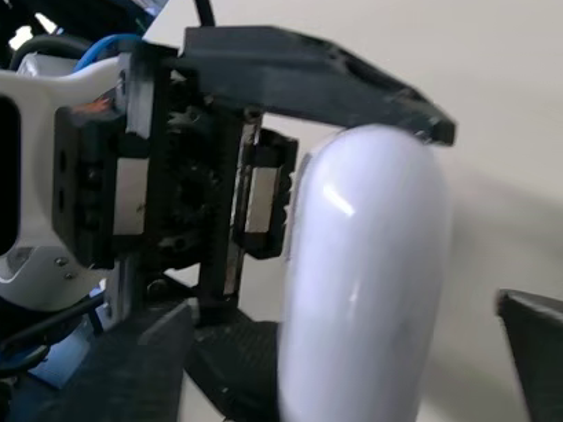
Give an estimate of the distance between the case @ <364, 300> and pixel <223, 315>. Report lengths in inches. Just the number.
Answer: 3.7
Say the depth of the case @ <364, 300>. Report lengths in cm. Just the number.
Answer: 7.2
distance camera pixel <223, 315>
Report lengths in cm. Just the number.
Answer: 16.0
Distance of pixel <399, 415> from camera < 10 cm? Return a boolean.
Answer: True
